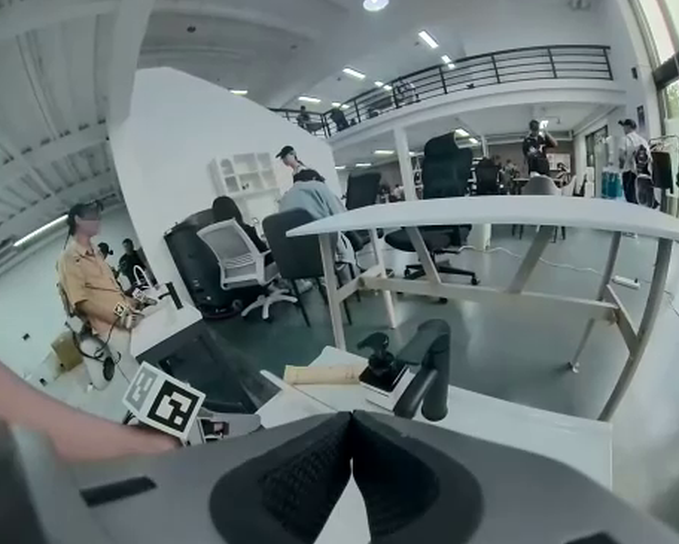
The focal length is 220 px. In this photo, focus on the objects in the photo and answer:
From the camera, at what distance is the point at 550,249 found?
186.1cm

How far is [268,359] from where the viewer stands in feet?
4.351

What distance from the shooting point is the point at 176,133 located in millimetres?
2528

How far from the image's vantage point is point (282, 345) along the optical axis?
1.449 meters

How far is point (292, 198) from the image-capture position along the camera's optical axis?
1.363m

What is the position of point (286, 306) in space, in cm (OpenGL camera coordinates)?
(-48.8, -30.8, -201.7)

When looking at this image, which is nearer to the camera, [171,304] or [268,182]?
[171,304]

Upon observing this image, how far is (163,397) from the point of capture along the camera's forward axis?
206 mm

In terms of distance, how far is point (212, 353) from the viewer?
3.523 feet

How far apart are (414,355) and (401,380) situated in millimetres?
154

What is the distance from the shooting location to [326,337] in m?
1.412

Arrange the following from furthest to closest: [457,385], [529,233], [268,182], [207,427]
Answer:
[268,182] > [529,233] > [457,385] > [207,427]

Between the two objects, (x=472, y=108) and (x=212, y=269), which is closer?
(x=212, y=269)

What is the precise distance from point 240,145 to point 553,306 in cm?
412.8

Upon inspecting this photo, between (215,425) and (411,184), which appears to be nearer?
(215,425)

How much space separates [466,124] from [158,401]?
7.184 m

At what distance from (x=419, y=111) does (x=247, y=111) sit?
378.2 centimetres

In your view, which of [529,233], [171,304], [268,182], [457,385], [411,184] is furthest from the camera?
[411,184]

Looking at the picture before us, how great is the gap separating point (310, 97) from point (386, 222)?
29.138 ft

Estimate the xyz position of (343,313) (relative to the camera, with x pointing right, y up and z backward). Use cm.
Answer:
(2.6, -31.0, -164.6)

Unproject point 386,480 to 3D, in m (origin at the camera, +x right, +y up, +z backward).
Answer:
(0.018, -0.084, -0.067)

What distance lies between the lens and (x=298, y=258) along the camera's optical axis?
1.303 meters

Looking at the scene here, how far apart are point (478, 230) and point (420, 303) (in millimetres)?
1363
